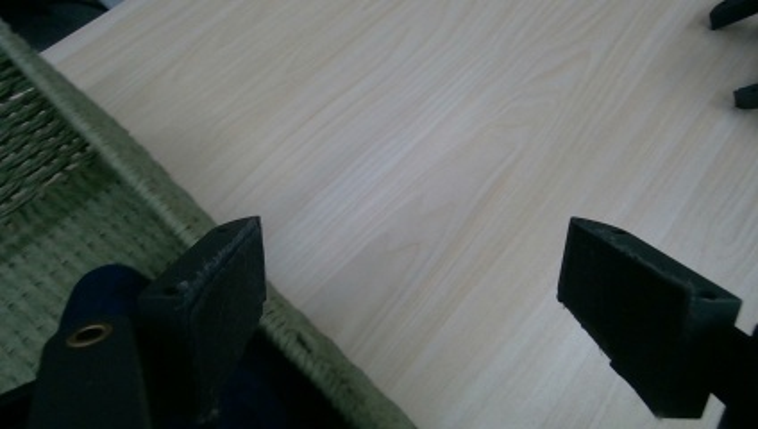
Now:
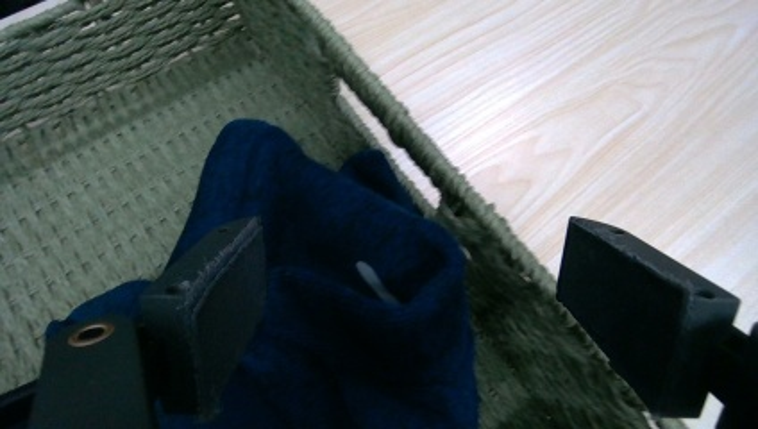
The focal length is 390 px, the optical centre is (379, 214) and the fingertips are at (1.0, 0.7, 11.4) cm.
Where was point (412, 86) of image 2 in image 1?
[295, 166]
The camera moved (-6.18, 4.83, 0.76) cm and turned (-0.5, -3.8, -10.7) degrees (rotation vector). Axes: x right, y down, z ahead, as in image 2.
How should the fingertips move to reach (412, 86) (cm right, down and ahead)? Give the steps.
In image 1: (295, 166)
Lens distortion: small
Corrected for the turn = (295, 166) rotated by (0.5, 3.8, 10.7) degrees = (332, 151)
Shift in x = 332 - 412 = -80 px
Pixels from centre = 332 - 379 = -47 px
Depth = (focal length × move right - pixels from centre × move ahead) / shift = (390 × (-6.18) - (-47) × 0.76) / (-80) = (-2410.2 - (-35.72)) / (-80) = -2374.48 / (-80) = 29.7 cm
Right of the camera = (x - centre x) × depth / focal length = (412 - 379) × 29.7 / 390 = 2.5 cm
Down from the camera = (y - centre y) × depth / focal length = (86 - 214) × 29.7 / 390 = -9.7 cm
From the fingertips = (right, down, depth) - fingertips = (2.5, -9.7, 29.7) - (1.0, 0.7, 11.4) = (1.5, -10.4, 18.3) cm
Would the fingertips close on that exact spot? no
